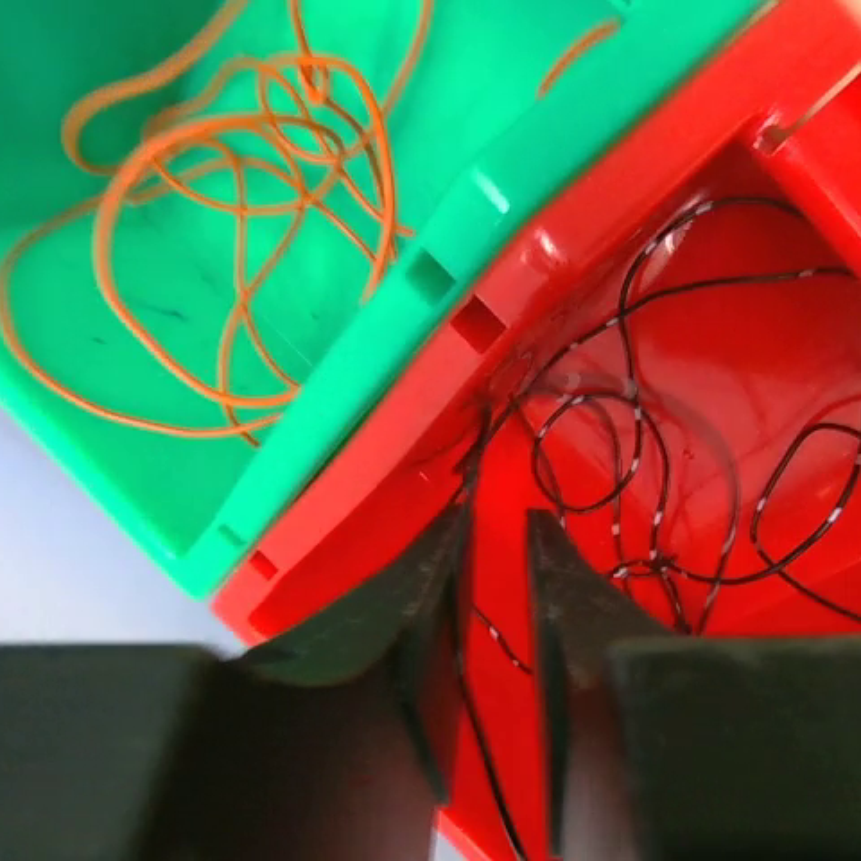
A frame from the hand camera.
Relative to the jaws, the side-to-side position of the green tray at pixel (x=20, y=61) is 4.1 in left.
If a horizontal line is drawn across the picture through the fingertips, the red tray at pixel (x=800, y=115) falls above it.
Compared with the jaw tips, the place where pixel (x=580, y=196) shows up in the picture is higher.
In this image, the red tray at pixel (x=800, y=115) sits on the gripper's right.
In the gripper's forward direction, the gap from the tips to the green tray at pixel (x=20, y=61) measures 3.0 in.
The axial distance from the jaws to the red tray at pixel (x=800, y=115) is 0.8 in.
